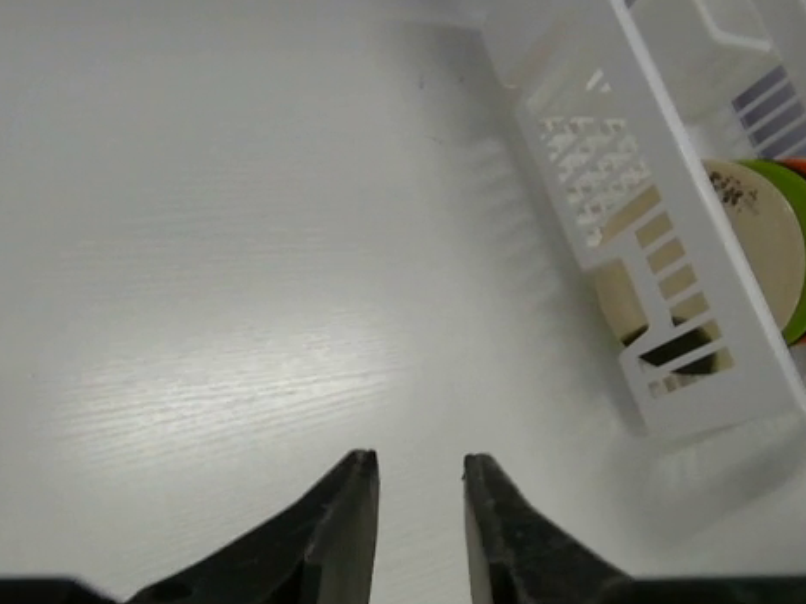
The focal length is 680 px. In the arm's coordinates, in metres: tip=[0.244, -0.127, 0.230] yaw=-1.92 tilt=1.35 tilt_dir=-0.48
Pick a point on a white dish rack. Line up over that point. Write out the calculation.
White dish rack: pixel (642, 70)
Going straight down, the gripper lands at: (207, 590)
Offset right in the picture ≈ 0.191 m
Offset up in the picture ≈ 0.310 m
Picture right, in the arm's axes = (cos(yaw), sin(yaw)) = (cos(-1.92), sin(-1.92)) = (-0.342, -0.940)
Picture up, in the arm's axes = (-sin(yaw), cos(yaw)) = (0.940, -0.342)
Move = offset right · picture right + offset up · picture up = 0.191 · (-0.342, -0.940) + 0.310 · (0.940, -0.342) = (0.226, -0.286) m
Goal = tip + move = (0.244, -0.127) + (0.226, -0.286) = (0.470, -0.413) m
Length of the move = √(0.226² + (-0.286)²) = 0.365 m
Lined up to begin with (within 0.02 m)? 0.365 ≥ 0.02, so no
